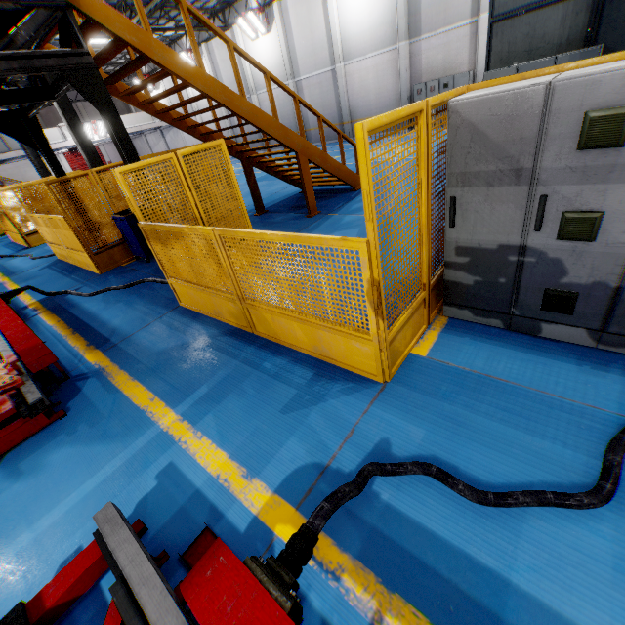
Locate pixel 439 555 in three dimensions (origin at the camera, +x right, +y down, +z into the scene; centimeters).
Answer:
(78, 148, 190)

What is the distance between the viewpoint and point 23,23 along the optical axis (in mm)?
3594

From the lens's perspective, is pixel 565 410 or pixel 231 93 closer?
pixel 565 410

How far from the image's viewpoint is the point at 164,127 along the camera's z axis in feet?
108

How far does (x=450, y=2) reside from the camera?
14.5 meters

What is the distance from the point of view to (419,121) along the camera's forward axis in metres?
2.50

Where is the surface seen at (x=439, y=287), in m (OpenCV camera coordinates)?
(1.54, -0.30, 3.77)

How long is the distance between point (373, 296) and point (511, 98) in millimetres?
1773

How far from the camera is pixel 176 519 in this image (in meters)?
2.42

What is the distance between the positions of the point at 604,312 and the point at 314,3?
2355 cm

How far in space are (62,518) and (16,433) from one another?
54.1 inches

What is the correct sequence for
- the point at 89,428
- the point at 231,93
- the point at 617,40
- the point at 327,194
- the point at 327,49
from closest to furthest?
the point at 89,428, the point at 231,93, the point at 617,40, the point at 327,194, the point at 327,49

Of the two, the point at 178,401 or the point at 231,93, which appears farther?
the point at 231,93

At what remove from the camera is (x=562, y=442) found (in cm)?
229

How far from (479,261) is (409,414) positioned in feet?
5.48

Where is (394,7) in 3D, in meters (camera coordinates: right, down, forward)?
(4.14, -15.50, 15.88)

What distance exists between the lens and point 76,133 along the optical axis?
11.2 m

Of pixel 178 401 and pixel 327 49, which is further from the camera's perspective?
pixel 327 49

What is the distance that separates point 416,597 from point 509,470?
3.43 feet

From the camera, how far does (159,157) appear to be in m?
4.75

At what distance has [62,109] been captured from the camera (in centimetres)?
1079

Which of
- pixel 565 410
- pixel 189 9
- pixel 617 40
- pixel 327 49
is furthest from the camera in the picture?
pixel 327 49

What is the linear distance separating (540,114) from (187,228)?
357 cm
